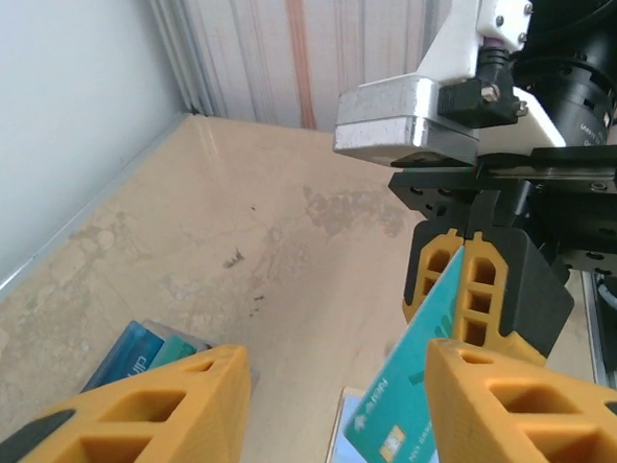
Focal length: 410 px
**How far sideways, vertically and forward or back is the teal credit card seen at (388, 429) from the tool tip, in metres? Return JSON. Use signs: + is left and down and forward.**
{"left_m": -0.019, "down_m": 0.057, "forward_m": 0.023}

